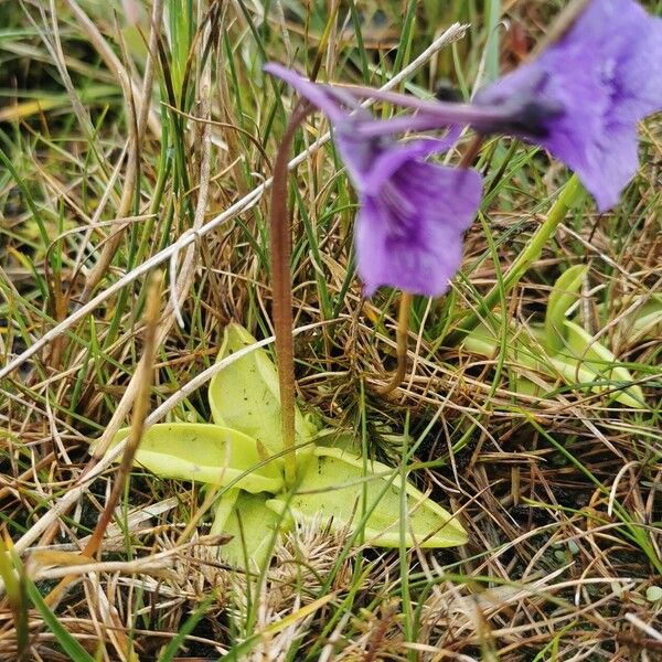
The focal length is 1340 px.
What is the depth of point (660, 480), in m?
0.28
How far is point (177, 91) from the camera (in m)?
0.28
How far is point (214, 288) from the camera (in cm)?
29.5
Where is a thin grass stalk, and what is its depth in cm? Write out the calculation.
Pixel: (135, 430)
Edges: (55, 602), (161, 275)
Span in pixels = √((161 − 55)² + (602 − 275)²) = 344 px
Real span ≈ 5.6 cm
Depth = focal length × real span ÷ span in pixels = 1340 × 5.6 ÷ 344 = 21.8 cm
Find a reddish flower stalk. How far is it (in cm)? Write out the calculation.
Pixel: (283, 291)
Edges: (286, 483), (296, 106)
Span in pixels = √((296 − 286)² + (483 − 106)²) = 377 px
Real span ≈ 6.7 cm
Depth = focal length × real span ÷ span in pixels = 1340 × 6.7 ÷ 377 = 23.8 cm
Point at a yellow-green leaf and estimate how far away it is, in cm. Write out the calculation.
Pixel: (366, 494)
Edges: (300, 481), (466, 536)
Span in pixels = √((466 − 300)² + (536 − 481)²) = 175 px
Real span ≈ 3.4 cm
Depth = focal length × real span ÷ span in pixels = 1340 × 3.4 ÷ 175 = 26.0 cm
